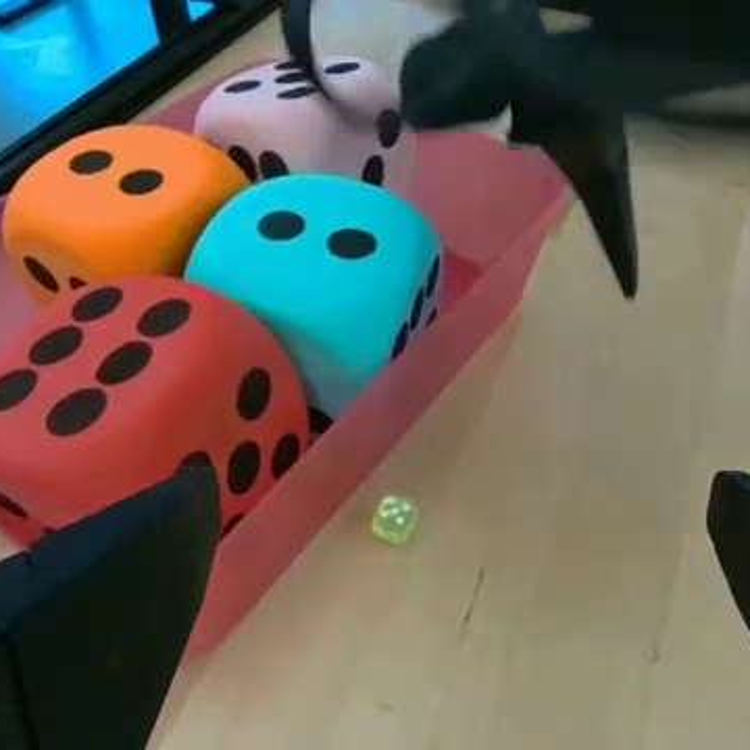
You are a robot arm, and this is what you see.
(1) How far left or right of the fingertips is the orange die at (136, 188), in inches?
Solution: 3.9 in to the left.
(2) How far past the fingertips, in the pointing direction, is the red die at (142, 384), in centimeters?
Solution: 6.9 cm.
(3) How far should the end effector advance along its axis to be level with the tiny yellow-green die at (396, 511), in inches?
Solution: 5.2 in.
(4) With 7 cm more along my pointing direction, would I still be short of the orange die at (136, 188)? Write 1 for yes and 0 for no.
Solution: 1
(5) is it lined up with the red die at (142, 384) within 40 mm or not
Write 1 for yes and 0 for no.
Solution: 0
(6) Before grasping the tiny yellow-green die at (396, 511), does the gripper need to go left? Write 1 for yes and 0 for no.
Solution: 1
